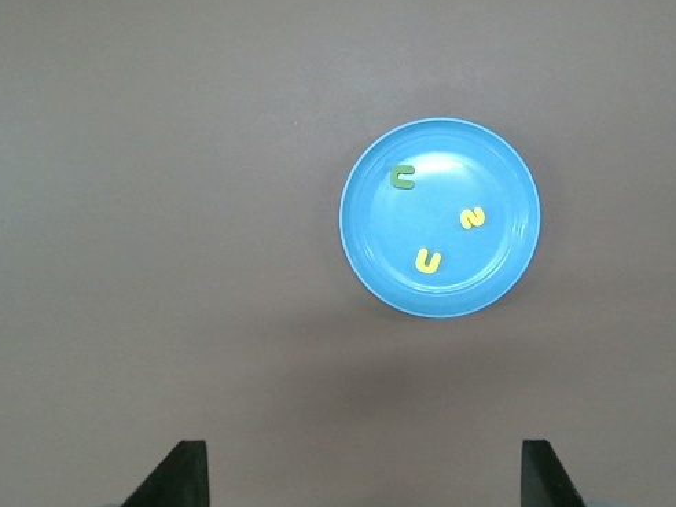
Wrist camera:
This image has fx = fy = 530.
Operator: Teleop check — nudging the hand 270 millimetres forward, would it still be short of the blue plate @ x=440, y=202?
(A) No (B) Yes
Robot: B
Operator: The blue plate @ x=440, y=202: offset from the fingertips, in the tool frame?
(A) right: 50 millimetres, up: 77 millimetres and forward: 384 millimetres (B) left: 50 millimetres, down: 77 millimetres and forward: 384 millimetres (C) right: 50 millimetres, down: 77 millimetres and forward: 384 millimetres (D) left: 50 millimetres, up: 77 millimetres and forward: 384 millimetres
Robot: A
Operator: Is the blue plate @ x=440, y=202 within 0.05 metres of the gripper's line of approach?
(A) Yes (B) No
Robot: B
